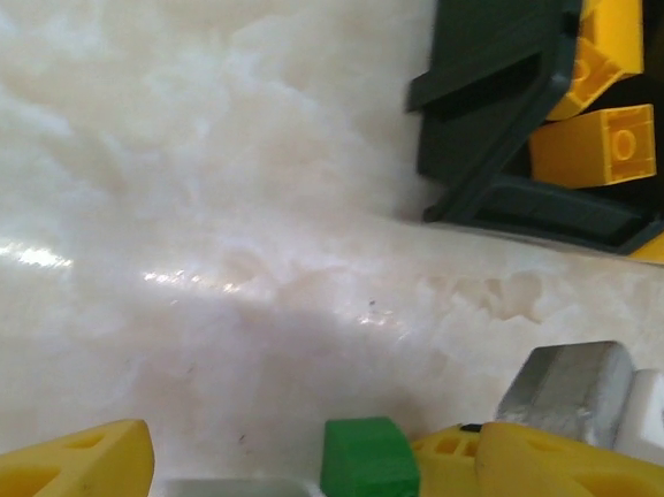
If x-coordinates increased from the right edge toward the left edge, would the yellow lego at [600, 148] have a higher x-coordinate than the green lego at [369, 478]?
no
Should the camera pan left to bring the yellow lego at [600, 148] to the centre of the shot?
no
